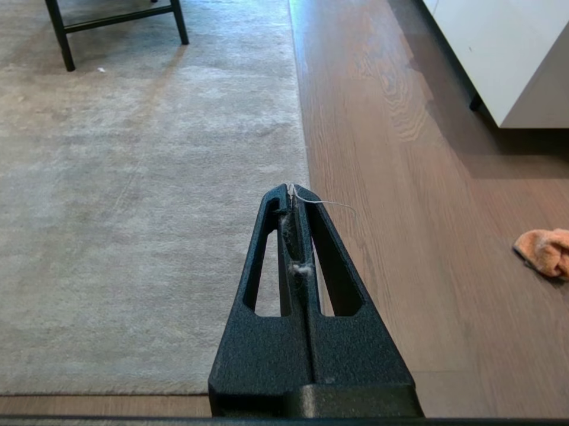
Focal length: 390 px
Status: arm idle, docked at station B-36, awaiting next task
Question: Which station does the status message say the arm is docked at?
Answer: Station B-36

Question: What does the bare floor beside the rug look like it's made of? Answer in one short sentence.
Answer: It looks like it's made of wood planks.

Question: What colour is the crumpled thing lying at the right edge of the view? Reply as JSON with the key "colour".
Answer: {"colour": "orange"}

Question: Is the gap between the camera and point [239, 28] smaller than 3000 millimetres? (yes/no)
Answer: yes

Question: From this vantage point, how far off is the cloth at [553, 253]? Reply in plain English.
Answer: About 832 millimetres from the camera.

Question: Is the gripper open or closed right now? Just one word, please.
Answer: Closed

Question: how far is it point [239, 28] to the cloth at [553, 253]
Reply in plain English.
Answer: Around 1220 millimetres, point to point.

Question: Of point [534, 51] and point [476, 60], which is a longer way from the camera? Reply in plain English.
Answer: Point [476, 60] is further away.

